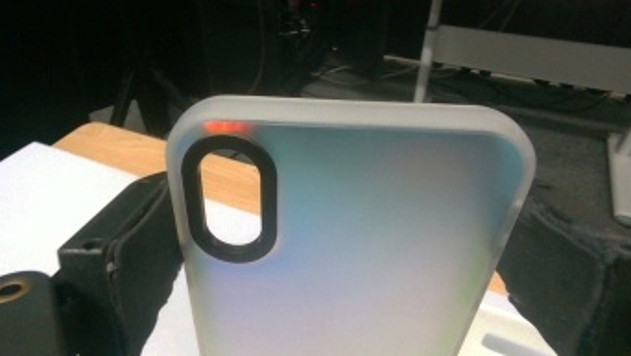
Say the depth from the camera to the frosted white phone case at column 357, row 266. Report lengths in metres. 0.087m
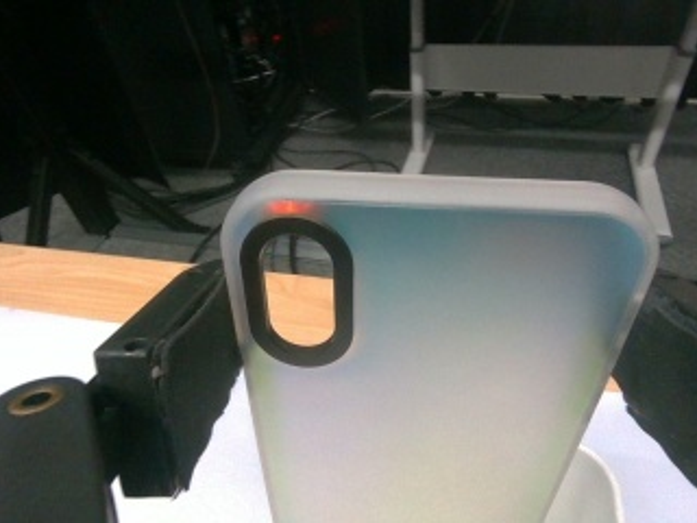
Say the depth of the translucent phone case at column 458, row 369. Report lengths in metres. 0.084m
